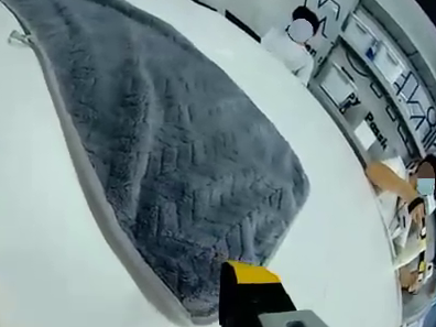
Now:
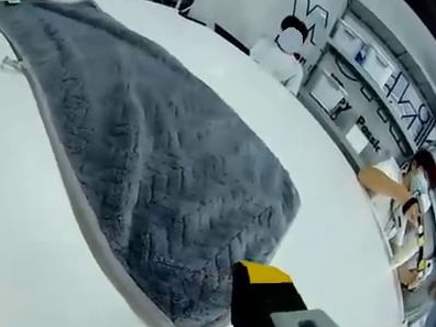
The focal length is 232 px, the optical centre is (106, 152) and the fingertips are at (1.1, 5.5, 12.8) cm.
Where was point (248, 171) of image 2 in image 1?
[259, 151]
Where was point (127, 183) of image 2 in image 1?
[135, 152]
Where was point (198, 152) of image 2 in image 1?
[209, 128]
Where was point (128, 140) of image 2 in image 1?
[137, 110]
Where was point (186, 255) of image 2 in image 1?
[196, 231]
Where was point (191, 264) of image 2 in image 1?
[201, 241]
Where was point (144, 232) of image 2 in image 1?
[153, 205]
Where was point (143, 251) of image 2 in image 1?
[151, 224]
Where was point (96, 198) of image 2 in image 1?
[103, 167]
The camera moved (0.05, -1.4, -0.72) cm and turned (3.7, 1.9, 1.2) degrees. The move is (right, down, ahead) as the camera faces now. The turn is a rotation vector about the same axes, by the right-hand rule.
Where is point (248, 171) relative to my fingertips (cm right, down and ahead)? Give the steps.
Match in image 1: (259, 151)
Lens distortion: too large to triangulate
Depth: about 26.7 cm
Right of the camera: about 18.9 cm
Down from the camera: about 2.5 cm
From the fingertips = (right, down, depth) - fingertips = (18.9, 2.5, 26.7) - (1.1, 5.5, 12.8) = (17.8, -3.0, 13.9) cm
Between the fingers? no
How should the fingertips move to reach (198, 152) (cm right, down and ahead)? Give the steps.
Match in image 1: (209, 128)
Lens distortion: too large to triangulate
Depth: about 25.9 cm
Right of the camera: about 10.9 cm
Down from the camera: about 0.0 cm
From the fingertips = (right, down, depth) - fingertips = (10.9, 0.0, 25.9) - (1.1, 5.5, 12.8) = (9.8, -5.5, 13.1) cm
Between the fingers? no
